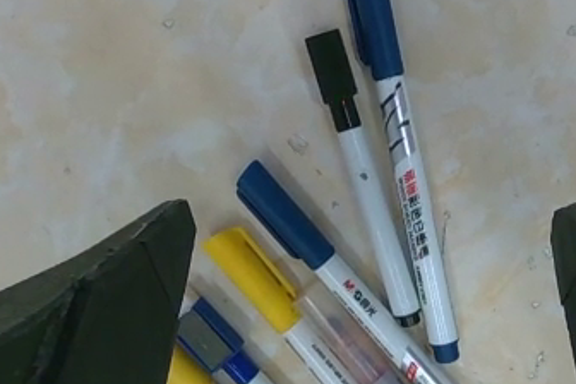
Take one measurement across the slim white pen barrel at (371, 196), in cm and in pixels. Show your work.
Physical size ≈ 6.7 cm
Edge pixels: (350, 129), (409, 315)
Size in the image = √((409 - 350)² + (315 - 129)²) = 195 px
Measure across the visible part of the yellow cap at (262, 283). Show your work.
Physical size ≈ 4.1 cm
Edge pixels: (218, 233), (296, 322)
Size in the image = √((296 - 218)² + (322 - 233)²) = 118 px
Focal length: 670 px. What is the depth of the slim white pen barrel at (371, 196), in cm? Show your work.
Depth = focal length × physical size / size in the image = 670 × 6.7 / 195 = 23.0 cm
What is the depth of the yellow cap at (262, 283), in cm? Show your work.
Depth = focal length × physical size / size in the image = 670 × 4.1 / 118 = 23.3 cm
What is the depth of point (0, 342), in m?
0.08
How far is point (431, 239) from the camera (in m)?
0.23
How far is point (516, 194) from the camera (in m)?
0.23
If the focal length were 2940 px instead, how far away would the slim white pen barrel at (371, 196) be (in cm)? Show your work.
Depth = focal length × physical size / size in the image = 2940 × 6.7 / 195 = 101.0 cm
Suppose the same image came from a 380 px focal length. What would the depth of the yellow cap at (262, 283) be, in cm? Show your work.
Depth = focal length × physical size / size in the image = 380 × 4.1 / 118 = 13.2 cm
